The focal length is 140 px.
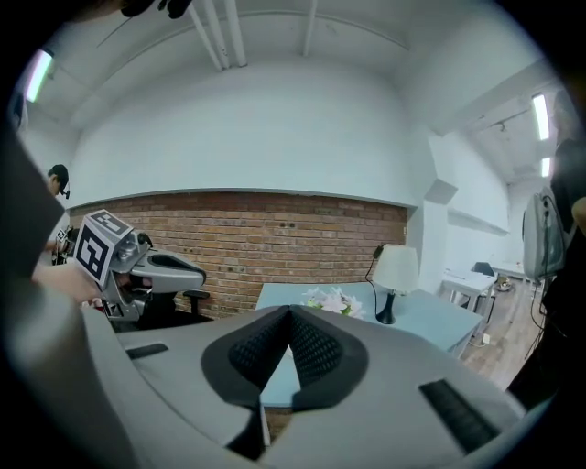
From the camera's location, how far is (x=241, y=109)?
0.785m

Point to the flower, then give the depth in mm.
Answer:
(330,300), 394 mm

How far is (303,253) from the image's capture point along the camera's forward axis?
0.992m

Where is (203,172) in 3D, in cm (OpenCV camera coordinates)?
(-59.8, -41.0, 80.0)

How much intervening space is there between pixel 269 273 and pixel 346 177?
2.828 ft

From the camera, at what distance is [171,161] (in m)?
0.776

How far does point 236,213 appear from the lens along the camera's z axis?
0.948 meters

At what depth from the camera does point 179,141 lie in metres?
0.770

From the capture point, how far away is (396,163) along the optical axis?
2.869 feet

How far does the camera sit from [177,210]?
0.921 meters

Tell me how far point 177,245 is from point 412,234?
1974mm

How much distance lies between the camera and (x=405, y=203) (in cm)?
89.6

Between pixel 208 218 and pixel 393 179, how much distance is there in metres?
1.430

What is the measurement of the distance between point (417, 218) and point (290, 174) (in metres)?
1.082

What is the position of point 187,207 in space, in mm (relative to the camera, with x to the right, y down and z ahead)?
(-823, -202, 924)
